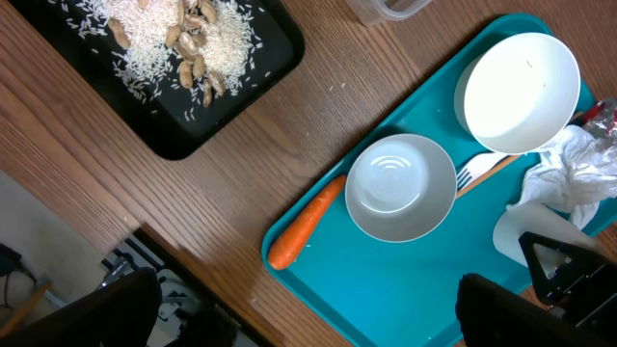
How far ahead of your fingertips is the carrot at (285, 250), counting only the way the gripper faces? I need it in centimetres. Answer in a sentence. Projected onto the approach axis, the distance from the fingertips to the carrot at (285, 250) comes to 21 cm.
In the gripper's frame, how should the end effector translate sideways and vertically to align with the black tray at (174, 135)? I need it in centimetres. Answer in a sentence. The alignment correction needed for the black tray at (174, 135) in gripper coordinates is 15 cm to the left and 4 cm down.
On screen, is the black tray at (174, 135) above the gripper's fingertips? Yes.
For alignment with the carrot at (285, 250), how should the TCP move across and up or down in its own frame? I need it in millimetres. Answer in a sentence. To center the carrot at (285, 250) on the tool axis, the gripper moves 27 mm to the left and 164 mm down.
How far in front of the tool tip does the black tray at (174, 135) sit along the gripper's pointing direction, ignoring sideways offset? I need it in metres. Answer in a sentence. In the pointing direction, the distance still to close between the jaws and the black tray at (174, 135) is 0.26 m.
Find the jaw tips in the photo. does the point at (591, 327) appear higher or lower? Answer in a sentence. In the photo, the point at (591, 327) appears lower than the jaw tips.
